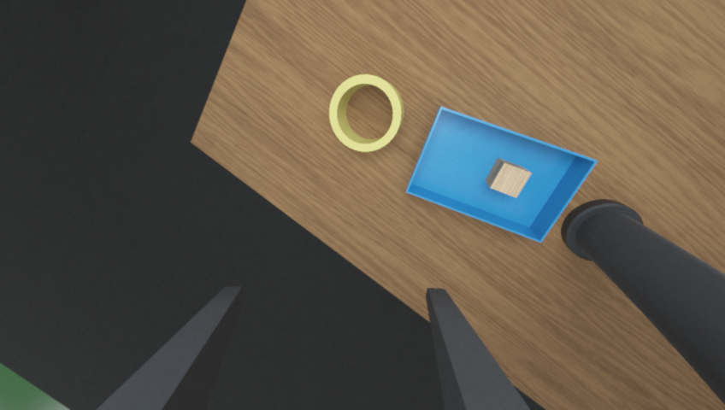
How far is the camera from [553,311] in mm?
454

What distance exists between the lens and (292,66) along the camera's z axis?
1.325ft

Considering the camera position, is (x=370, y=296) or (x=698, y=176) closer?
(x=698, y=176)

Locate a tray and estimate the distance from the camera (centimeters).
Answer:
(473, 160), 39.4 centimeters

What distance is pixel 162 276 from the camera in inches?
72.83

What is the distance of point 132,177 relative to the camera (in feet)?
5.240

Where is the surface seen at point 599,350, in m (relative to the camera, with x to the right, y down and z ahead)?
(0.401, 0.246, 0.461)

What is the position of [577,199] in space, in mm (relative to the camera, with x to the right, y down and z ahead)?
(304, -8, 386)

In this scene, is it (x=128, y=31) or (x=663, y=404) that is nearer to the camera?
(x=663, y=404)

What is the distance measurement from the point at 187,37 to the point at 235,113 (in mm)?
1153

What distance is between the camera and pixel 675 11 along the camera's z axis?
0.298 m

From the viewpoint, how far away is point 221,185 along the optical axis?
4.867 feet

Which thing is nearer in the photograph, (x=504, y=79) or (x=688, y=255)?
(x=688, y=255)

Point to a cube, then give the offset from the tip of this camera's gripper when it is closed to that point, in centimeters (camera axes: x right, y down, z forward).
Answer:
[507, 177], offset (20.2, -7.4, 23.8)

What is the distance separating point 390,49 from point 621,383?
2.207 ft

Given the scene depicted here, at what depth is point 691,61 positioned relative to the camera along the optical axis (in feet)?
1.016

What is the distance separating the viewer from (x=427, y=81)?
37.3 cm

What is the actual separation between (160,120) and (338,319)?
1469mm

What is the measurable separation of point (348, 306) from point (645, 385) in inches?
50.94
